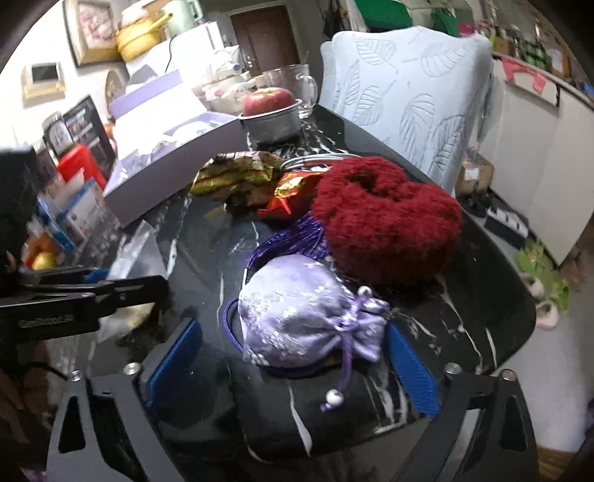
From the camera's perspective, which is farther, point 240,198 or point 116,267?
point 240,198

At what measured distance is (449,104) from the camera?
9.11 inches

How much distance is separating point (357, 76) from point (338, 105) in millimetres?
104

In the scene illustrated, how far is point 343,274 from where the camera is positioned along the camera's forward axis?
5.66 inches

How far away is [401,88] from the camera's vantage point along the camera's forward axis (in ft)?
1.037

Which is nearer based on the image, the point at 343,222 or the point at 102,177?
the point at 343,222

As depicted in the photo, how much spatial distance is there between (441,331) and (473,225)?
0.105m

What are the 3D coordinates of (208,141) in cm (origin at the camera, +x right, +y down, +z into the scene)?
(-11.2, -14.9, 26.4)

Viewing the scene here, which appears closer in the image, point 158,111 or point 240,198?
point 240,198

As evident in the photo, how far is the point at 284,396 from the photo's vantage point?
0.102 meters

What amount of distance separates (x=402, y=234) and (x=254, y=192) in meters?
0.140

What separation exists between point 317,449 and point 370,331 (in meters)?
0.068

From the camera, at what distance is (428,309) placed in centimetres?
11.5

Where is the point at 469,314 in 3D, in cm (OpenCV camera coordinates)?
(10.8, 3.7, 10.5)

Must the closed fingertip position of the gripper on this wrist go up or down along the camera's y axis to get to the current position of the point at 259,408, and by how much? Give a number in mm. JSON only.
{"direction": "down", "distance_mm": 45}

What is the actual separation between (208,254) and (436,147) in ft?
1.181

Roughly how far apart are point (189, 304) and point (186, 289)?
1.6cm

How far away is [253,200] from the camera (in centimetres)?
20.4

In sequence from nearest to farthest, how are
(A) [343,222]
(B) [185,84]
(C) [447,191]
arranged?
1. (A) [343,222]
2. (C) [447,191]
3. (B) [185,84]

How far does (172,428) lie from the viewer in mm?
93

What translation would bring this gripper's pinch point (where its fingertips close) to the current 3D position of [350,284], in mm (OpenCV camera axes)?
(35, -17, 9)

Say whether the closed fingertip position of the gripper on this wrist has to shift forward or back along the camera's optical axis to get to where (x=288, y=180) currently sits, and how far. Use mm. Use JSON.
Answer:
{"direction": "forward", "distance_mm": 38}

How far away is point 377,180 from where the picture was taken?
5.21 inches

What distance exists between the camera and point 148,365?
6.7 cm

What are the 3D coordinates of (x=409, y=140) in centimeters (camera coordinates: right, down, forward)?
(20.9, -20.1, 33.4)

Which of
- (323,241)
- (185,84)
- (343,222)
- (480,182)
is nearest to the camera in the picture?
(343,222)

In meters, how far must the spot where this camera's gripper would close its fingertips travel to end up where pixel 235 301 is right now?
0.043
